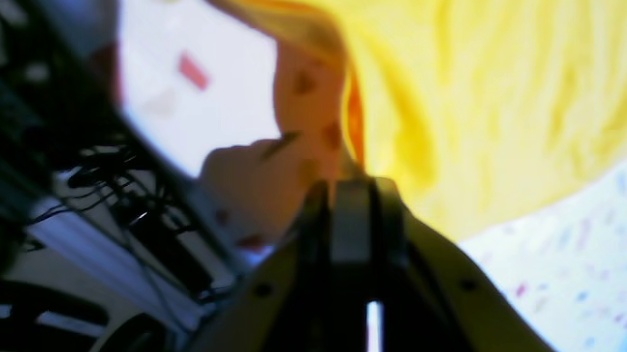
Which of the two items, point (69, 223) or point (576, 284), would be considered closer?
point (576, 284)

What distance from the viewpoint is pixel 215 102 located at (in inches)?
5.26

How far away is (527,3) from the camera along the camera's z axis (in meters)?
0.186

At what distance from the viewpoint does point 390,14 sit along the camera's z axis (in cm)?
15.5

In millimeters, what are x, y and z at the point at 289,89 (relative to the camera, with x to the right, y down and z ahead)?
(-6, -24, 144)

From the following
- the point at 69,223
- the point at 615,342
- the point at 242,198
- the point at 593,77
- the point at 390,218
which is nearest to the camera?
the point at 390,218

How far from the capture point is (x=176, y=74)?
0.127 m

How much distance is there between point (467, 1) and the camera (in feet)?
0.559

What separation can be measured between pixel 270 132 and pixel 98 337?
2.753 ft

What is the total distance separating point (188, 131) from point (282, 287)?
63 millimetres

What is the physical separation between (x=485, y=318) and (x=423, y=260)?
0.018 m

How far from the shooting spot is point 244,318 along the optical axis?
75 mm

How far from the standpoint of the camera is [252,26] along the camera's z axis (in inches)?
5.32

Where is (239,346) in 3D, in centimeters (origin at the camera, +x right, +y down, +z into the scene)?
(-1.0, 2.4, 6.9)

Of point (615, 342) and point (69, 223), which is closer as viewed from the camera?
point (615, 342)

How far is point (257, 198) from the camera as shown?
0.476 feet

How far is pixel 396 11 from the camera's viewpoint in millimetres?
156

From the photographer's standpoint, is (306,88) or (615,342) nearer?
(306,88)

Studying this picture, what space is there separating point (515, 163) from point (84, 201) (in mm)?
738

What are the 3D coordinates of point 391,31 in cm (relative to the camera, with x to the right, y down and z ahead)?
(2.4, -4.4, 15.5)

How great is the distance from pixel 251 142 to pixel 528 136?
0.408 feet

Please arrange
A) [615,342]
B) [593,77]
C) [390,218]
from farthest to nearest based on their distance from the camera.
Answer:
1. [615,342]
2. [593,77]
3. [390,218]

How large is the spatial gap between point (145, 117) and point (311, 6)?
2.05 inches
